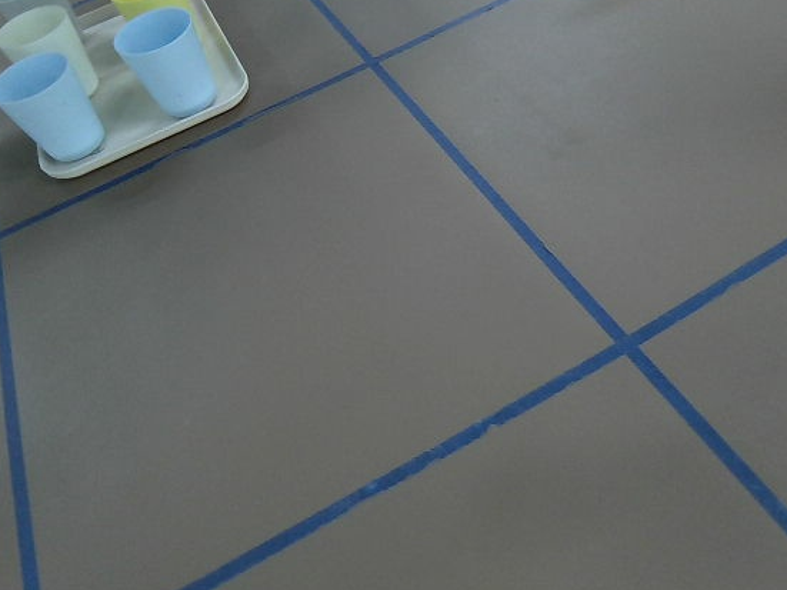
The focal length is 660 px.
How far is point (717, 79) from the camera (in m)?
0.560
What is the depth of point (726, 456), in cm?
37.3
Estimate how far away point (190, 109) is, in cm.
65.8
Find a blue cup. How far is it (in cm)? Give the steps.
Location: (159, 46)
Edge pixels: (146, 14), (183, 116)
Size in pixels = √((183 - 146)² + (116 - 14)²) = 109 px
Actual size ≈ 10.1 cm
Distance from the camera = focal length × actual size / size in pixels = 660 × 10.1 / 109 = 61.2 cm
